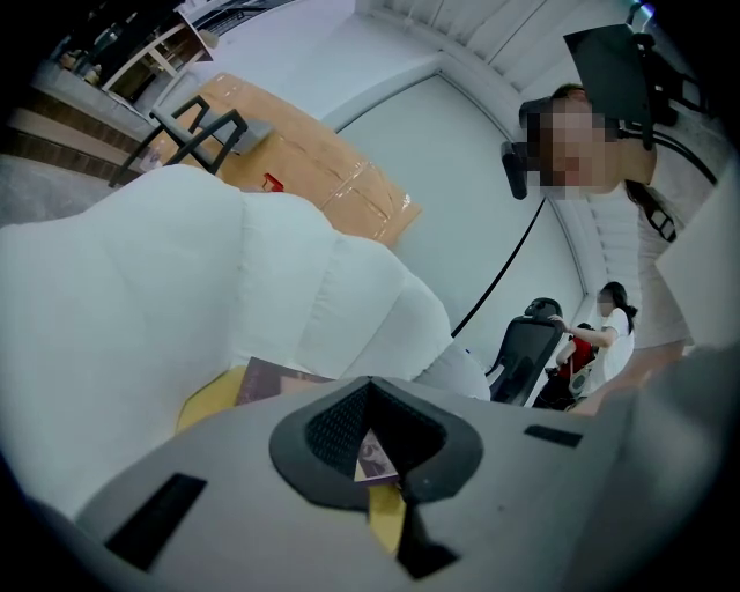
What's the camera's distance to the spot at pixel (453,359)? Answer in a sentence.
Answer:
The spot at pixel (453,359) has a depth from the camera of 41 cm.
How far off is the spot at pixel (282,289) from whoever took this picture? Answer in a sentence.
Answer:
Along the camera's viewing axis, the spot at pixel (282,289) is 27 cm out.
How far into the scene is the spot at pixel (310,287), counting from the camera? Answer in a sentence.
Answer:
From the viewpoint of this photo, the spot at pixel (310,287) is 32 cm away.
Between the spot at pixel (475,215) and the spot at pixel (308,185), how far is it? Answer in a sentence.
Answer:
The spot at pixel (308,185) and the spot at pixel (475,215) sit about 117 cm from each other.
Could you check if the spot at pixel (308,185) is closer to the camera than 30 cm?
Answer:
no
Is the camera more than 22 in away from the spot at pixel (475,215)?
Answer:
yes
